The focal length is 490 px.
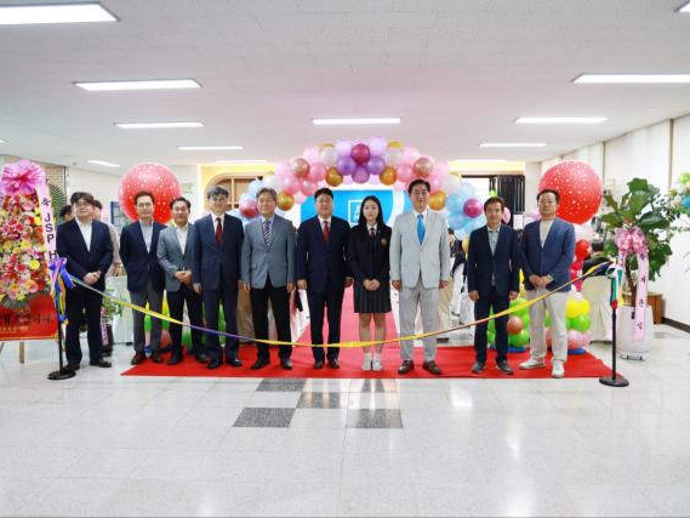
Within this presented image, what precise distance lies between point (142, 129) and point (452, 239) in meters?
5.29

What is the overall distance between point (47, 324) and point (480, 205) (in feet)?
15.3

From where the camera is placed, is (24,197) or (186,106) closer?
(24,197)

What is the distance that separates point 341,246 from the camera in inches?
168

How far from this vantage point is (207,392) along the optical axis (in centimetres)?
382

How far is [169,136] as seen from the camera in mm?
8590

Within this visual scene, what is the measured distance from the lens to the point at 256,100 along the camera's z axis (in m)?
6.00

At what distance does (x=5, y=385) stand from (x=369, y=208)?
3.34 meters

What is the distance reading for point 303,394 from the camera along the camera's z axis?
12.3ft

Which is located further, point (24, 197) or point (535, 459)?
point (24, 197)

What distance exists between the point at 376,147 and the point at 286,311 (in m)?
2.09

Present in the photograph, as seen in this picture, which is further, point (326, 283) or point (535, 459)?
point (326, 283)

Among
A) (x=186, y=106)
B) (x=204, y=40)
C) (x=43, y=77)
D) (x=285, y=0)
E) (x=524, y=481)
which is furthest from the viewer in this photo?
(x=186, y=106)

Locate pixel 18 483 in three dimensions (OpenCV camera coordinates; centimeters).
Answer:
(-163, 112, 247)

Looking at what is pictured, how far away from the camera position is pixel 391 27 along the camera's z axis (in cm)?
375

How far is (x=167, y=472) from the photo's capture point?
255cm

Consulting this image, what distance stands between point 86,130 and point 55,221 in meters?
4.24

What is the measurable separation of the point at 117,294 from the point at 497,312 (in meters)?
3.98

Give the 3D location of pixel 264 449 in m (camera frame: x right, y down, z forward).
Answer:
(-0.46, 1.09, 2.81)

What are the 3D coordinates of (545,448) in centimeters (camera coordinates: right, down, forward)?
(114, 108, 278)

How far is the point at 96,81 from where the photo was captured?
5.21 metres

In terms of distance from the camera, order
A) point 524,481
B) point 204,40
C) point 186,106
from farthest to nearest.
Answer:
point 186,106 > point 204,40 > point 524,481

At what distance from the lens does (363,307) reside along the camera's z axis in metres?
4.23
